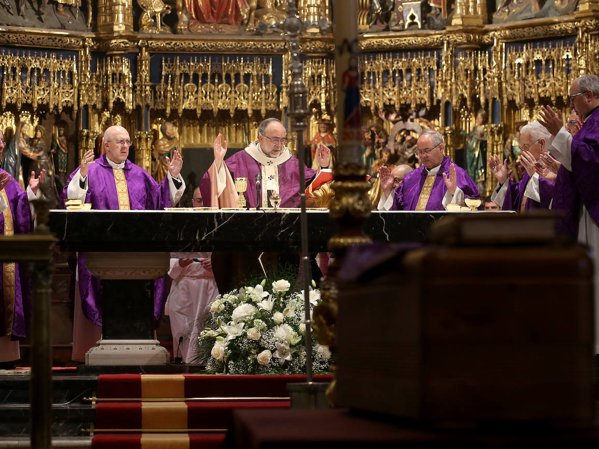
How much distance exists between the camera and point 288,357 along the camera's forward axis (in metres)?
10.8

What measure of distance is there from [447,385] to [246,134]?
19811mm

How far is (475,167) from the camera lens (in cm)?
2212

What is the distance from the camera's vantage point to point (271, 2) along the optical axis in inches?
949

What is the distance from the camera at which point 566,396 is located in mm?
4151

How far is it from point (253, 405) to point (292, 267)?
2794 mm

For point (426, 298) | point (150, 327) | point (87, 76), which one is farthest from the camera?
point (87, 76)

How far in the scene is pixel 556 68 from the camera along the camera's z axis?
21.3 m

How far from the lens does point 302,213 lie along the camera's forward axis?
7625 millimetres

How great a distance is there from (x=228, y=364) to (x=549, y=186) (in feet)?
13.3

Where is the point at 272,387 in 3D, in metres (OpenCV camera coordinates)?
(-0.14, 0.88, 10.31)

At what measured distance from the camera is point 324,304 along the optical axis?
6293 mm

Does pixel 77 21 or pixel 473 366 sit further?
pixel 77 21

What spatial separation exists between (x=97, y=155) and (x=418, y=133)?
3.85 m

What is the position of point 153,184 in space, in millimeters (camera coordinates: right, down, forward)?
(-1263, -344, 16583)

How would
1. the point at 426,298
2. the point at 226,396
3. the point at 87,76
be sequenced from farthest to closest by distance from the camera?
the point at 87,76, the point at 226,396, the point at 426,298

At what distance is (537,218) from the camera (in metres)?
4.25

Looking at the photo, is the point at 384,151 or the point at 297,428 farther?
the point at 384,151

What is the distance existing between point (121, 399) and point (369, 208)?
167 inches

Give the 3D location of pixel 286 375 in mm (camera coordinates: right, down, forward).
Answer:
(-70, 815, 10329)

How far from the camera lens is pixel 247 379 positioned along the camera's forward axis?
10.3 m

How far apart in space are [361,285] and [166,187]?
12.0 metres

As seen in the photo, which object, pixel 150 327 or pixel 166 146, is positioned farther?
pixel 166 146
